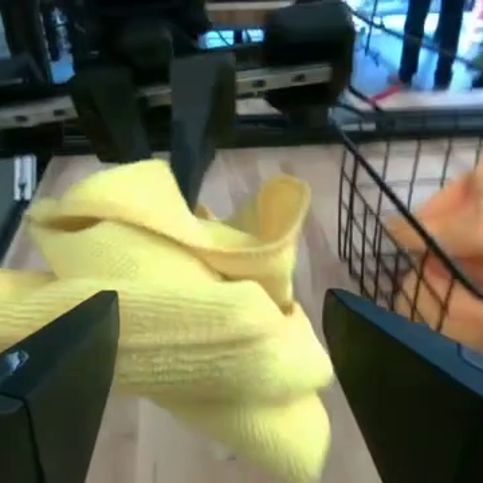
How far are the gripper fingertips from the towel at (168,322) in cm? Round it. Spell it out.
two centimetres
